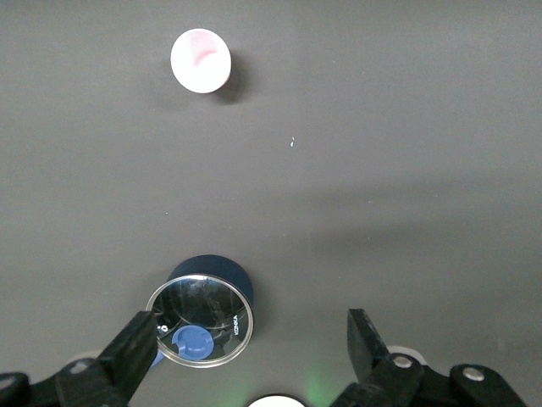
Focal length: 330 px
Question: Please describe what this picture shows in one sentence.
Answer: The picture shows a grey surface with a small white and pinkish round container towards the top, a dark blue pot with a transparent lid lower down, and two black gripper fingers at the bottom.

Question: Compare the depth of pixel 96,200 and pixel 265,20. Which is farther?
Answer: pixel 96,200

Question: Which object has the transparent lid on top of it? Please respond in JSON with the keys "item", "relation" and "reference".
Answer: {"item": "transparent lid", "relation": "on", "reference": "dark blue pot"}

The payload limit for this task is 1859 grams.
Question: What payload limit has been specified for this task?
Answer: The specified payload limit is 1859 grams.

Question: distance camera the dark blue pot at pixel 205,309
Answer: 518 mm

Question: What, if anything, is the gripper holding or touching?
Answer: The gripper does not appear to be holding anything.

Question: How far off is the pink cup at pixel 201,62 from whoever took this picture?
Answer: 468 mm

